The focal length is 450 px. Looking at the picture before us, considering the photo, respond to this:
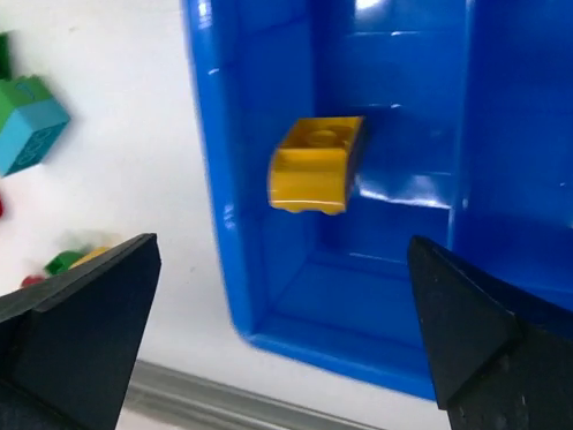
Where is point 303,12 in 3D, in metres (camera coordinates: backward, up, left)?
(-0.205, 0.095, -0.008)

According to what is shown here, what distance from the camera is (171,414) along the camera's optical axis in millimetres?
439

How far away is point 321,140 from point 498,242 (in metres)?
0.105

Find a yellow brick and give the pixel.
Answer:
(316, 164)

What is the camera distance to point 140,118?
0.954 feet

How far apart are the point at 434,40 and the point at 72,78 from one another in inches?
9.30

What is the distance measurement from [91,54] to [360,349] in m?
0.241

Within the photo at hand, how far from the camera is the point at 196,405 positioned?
1.390 feet

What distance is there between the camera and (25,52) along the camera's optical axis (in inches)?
12.17

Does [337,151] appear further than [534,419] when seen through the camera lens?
Yes

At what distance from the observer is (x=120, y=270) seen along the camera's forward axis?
0.397 ft

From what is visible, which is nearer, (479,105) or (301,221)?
(479,105)

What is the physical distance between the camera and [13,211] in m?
0.399

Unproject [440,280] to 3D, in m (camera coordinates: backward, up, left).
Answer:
(-0.114, -0.017, -0.039)

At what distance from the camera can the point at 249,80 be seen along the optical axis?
176mm

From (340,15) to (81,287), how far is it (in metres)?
0.167

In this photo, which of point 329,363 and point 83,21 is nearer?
point 329,363

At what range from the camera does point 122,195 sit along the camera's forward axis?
330 millimetres
